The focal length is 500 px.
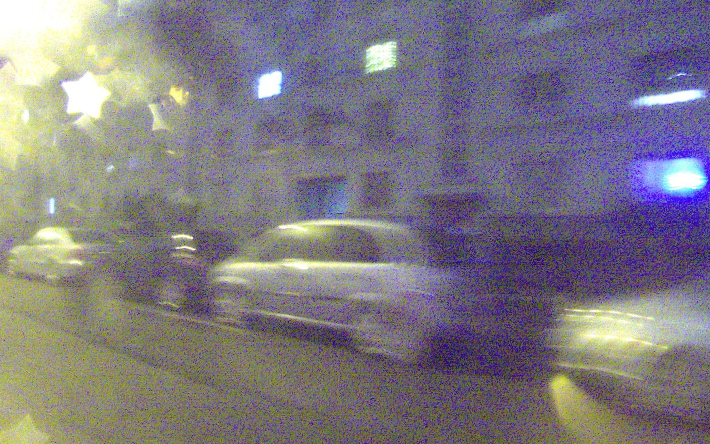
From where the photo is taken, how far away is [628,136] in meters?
16.3

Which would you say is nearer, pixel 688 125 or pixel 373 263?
pixel 373 263

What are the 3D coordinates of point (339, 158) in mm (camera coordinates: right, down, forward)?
(-724, -2856, 23039)

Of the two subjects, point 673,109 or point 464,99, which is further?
point 464,99

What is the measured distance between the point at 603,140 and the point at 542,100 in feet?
8.22

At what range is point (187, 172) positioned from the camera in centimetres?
3089

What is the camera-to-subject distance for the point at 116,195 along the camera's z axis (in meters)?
35.6

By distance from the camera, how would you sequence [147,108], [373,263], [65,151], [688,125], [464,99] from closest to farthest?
[373,263]
[688,125]
[464,99]
[147,108]
[65,151]

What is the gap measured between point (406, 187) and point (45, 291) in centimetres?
1404

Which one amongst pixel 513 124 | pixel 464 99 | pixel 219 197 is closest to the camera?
pixel 513 124

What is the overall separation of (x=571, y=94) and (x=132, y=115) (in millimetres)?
30493

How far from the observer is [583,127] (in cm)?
1701

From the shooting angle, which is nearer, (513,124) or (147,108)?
(513,124)

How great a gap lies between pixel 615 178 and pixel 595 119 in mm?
1943

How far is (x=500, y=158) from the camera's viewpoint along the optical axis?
18.6 m

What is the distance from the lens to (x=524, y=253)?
36.1ft

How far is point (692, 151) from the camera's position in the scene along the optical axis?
15.5 meters

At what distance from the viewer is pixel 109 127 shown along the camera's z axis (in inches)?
1455

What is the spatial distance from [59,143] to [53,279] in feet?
120

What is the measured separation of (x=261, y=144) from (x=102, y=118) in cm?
1832

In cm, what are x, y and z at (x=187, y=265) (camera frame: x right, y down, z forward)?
(-285, 72, 832)

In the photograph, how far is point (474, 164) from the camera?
19453 millimetres

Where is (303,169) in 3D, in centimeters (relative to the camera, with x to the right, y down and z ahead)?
(-257, -251, 2443)
